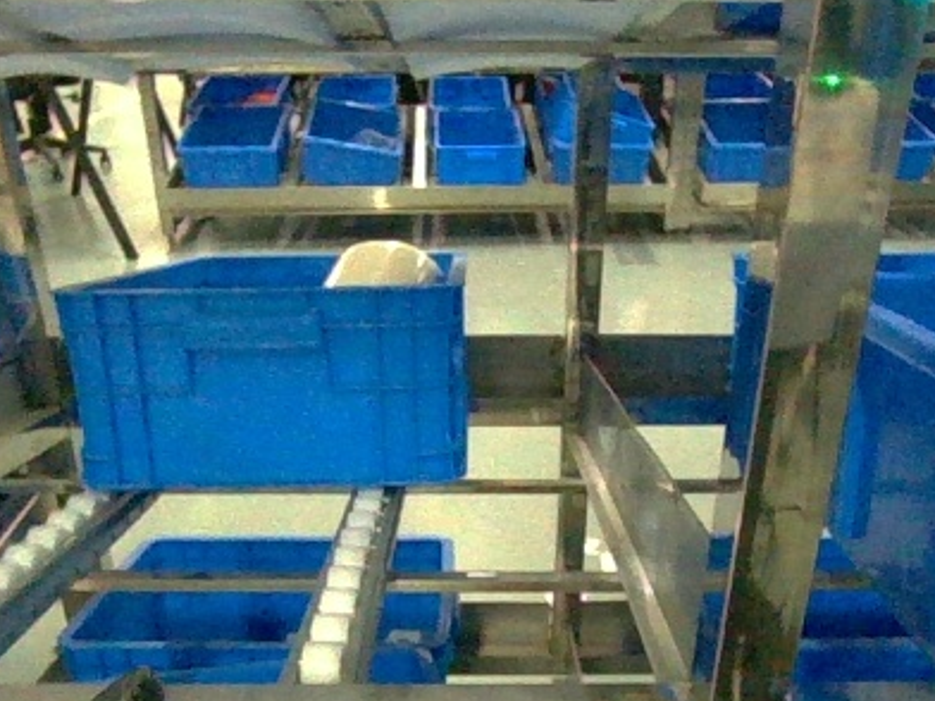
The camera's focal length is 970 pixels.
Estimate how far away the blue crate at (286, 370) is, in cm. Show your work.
Physical size ≈ 30.4 cm
Endpoints: (76, 374), (464, 368)
Size in the image = √((464 − 76)² + (374 − 368)²) = 388 px
Distance = focal length × physical size / size in the image = 970 × 30.4 / 388 = 76.0 cm
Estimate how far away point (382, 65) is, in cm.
89.1
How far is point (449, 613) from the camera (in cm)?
110.2
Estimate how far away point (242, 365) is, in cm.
75.0
